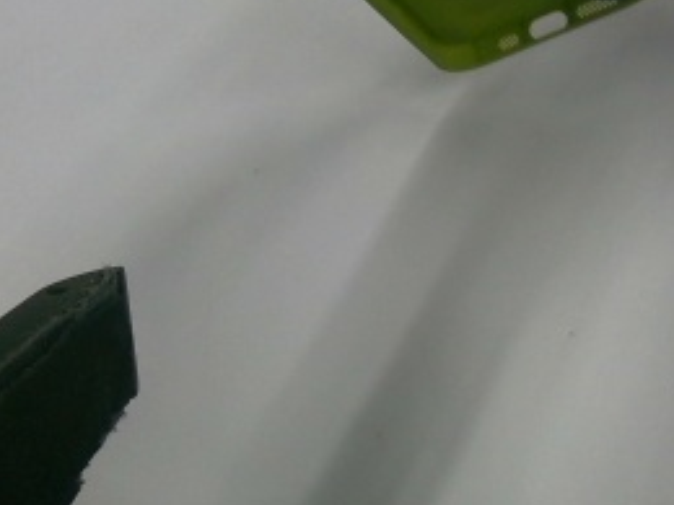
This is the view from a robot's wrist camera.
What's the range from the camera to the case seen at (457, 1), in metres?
0.151
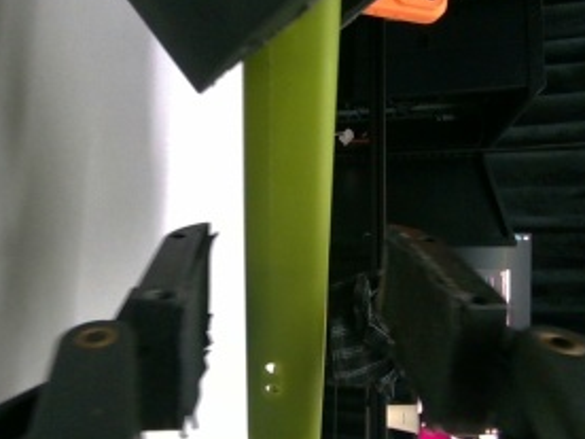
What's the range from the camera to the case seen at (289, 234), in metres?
0.090
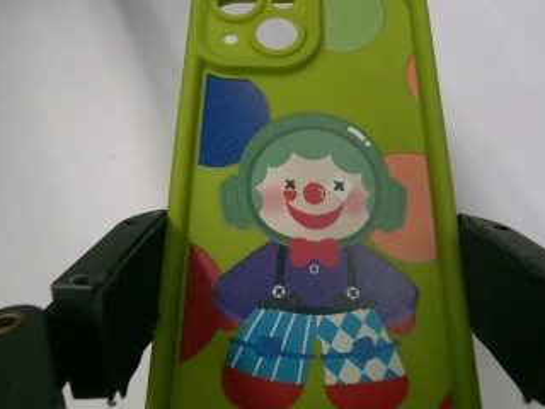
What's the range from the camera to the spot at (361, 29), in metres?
0.098
